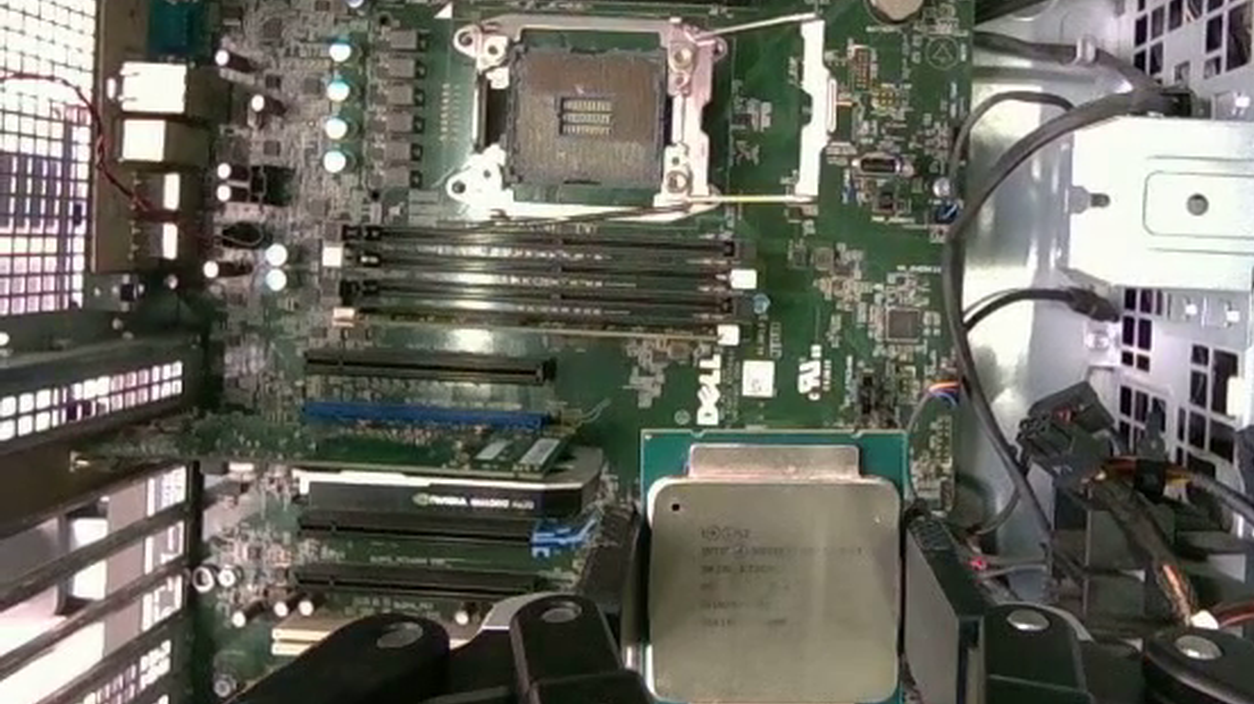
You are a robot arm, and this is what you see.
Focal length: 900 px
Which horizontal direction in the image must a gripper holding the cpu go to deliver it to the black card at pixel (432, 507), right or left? left
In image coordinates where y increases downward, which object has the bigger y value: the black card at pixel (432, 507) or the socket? the black card
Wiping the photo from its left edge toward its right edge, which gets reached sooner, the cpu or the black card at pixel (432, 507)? the black card
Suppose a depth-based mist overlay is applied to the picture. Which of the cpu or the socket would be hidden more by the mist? the socket
